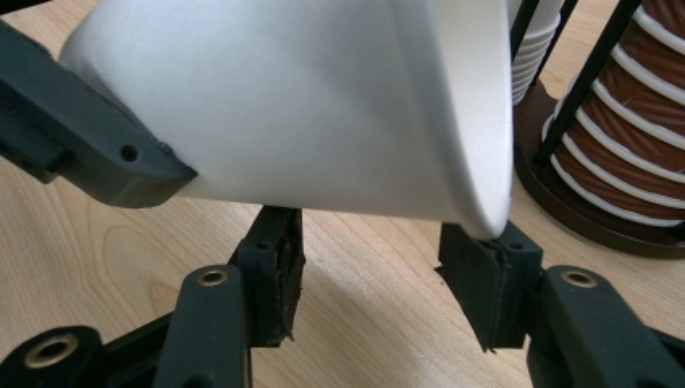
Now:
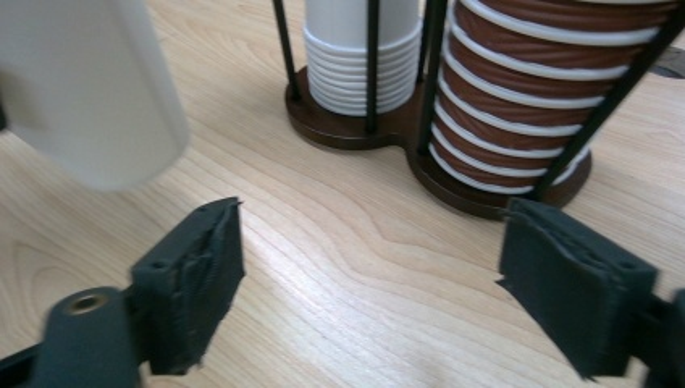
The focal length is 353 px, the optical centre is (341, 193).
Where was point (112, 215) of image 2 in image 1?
hidden
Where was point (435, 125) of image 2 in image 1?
[568, 134]
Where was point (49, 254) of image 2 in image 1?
[121, 211]
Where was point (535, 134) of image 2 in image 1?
out of view
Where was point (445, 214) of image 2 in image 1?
[561, 235]
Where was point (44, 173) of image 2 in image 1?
hidden
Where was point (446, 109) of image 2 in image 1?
[594, 116]
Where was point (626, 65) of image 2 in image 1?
out of view
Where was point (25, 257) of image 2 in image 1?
[97, 210]
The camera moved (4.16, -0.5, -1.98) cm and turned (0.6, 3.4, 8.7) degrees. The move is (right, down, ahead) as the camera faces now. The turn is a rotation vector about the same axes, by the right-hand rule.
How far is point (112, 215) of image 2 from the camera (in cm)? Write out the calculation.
Same point in image 1: hidden, so can't triangulate
Depth ~ 21.2 cm
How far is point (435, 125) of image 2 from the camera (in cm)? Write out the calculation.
Same point in image 1: (568, 134)
Lens distortion: small
With the camera's turn undone = (568, 134) rotated by (-0.6, -3.4, -8.7) degrees = (528, 109)
Disparity in x = 528 - 435 = 93 px
Pixels from centre = 528 - 341 = 187 px
Depth = (focal length * move right - pixels from centre * move ahead) / disparity = (353 * 4.16 - 187 * (-1.98)) / 93 = (1468.48 - (-370.26)) / 93 = 1838.74 / 93 = 19.8 cm
